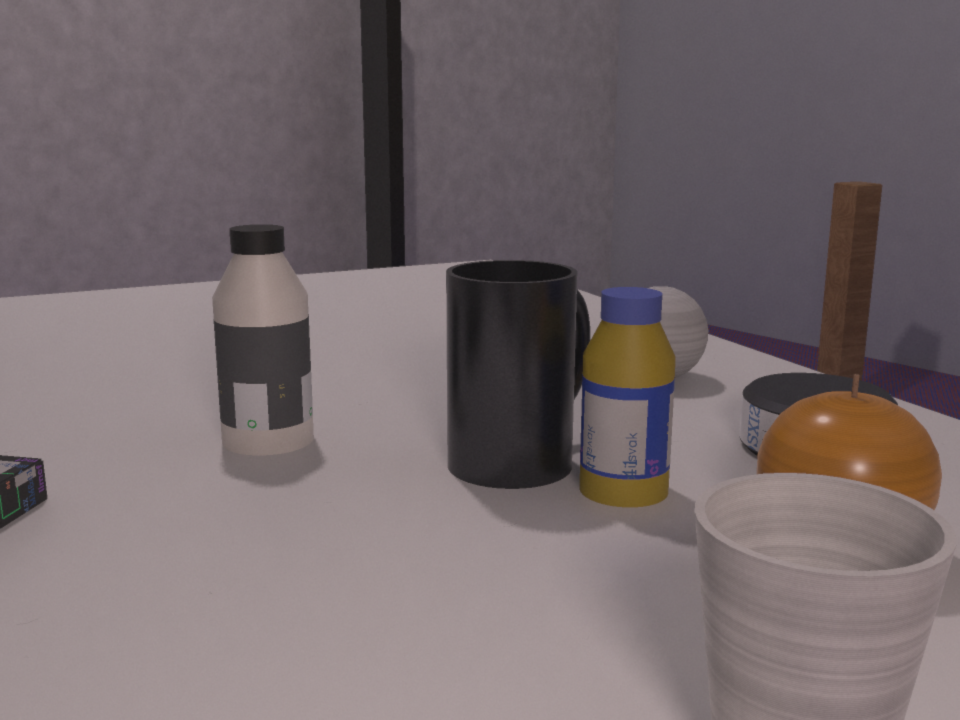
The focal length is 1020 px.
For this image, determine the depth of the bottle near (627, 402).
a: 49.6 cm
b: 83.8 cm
a
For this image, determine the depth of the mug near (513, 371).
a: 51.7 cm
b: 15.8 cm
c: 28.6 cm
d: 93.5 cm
a
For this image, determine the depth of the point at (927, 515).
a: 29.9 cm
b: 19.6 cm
a
